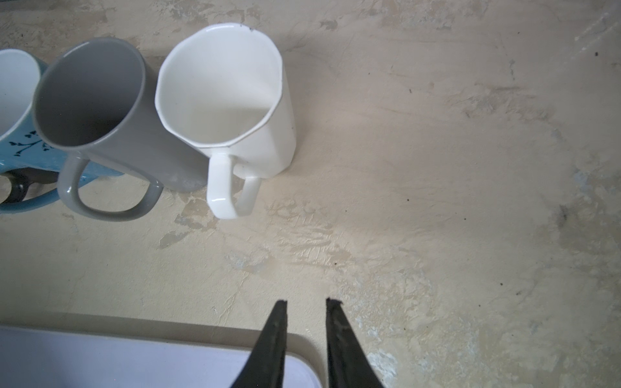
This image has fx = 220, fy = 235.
the spot at pixel (311,78) camera range (cm) = 26.2
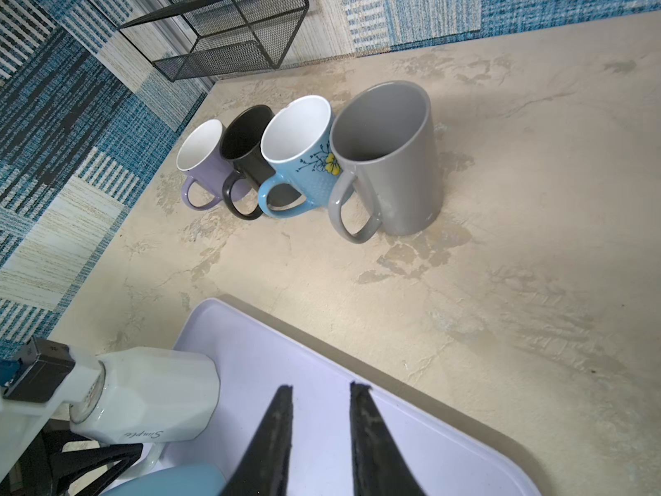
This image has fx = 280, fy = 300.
the spot at pixel (525,189) camera range (cm) = 26.5
